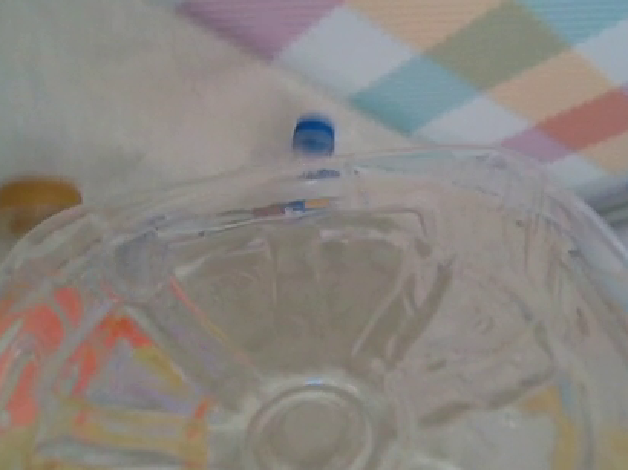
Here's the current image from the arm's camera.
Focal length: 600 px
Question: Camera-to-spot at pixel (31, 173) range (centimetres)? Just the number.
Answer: 32.9

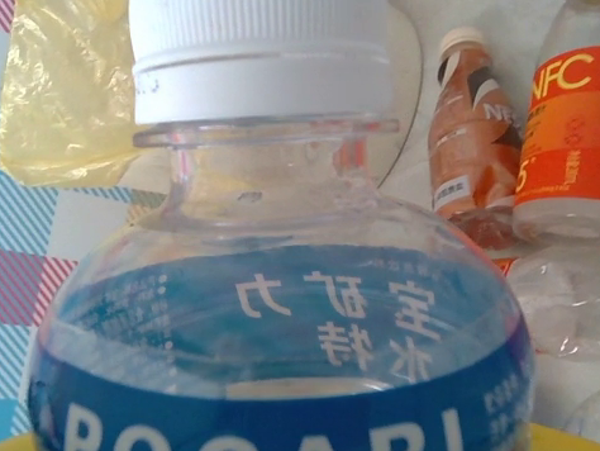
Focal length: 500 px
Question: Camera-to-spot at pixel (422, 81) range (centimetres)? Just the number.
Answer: 43.1

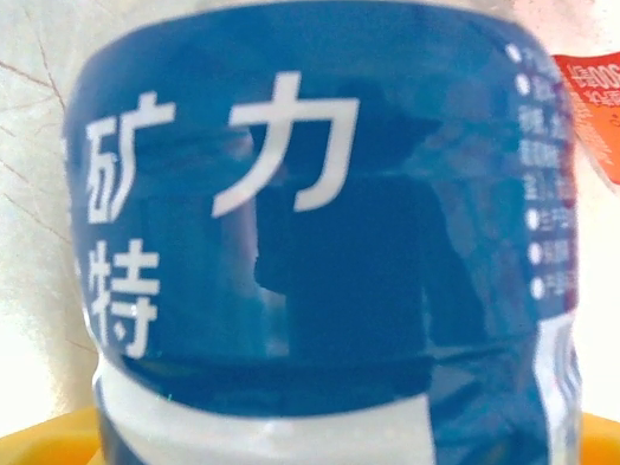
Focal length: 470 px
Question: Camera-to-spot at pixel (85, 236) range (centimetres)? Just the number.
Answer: 6.4

